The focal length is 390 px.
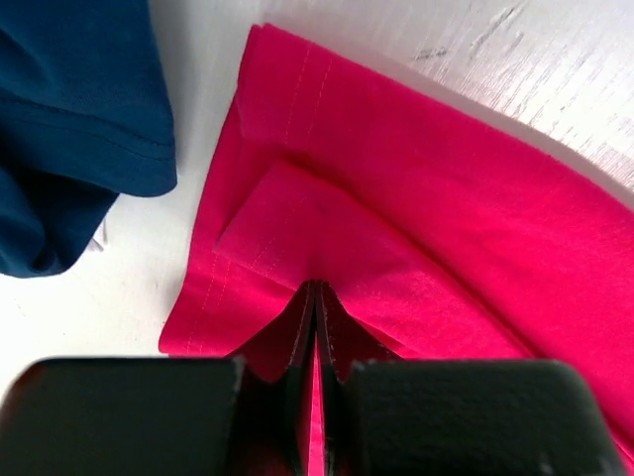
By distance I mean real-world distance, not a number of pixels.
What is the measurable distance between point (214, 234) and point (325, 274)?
49 mm

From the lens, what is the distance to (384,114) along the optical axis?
0.386 ft

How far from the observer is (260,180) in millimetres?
138

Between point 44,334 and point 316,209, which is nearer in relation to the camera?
point 316,209

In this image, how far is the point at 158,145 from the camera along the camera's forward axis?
124 millimetres

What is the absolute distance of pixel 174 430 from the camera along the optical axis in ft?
0.096

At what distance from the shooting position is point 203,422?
3.0cm

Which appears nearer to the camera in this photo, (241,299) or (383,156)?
(383,156)

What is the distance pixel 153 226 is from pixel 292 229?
0.235ft

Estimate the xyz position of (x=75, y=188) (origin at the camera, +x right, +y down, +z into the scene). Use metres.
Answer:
(-0.087, -0.020, 0.138)

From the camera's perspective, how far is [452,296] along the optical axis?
5.43 inches

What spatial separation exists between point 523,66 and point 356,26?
0.157 feet

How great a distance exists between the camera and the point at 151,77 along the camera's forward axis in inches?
4.14

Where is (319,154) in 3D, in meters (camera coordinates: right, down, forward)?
(0.000, -0.030, 0.129)

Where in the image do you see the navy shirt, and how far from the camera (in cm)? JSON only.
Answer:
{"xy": [69, 119], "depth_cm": 11.7}

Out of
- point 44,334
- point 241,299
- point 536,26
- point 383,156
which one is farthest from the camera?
point 44,334

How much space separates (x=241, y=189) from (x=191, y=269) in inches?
1.98

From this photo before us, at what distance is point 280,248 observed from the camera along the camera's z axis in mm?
144
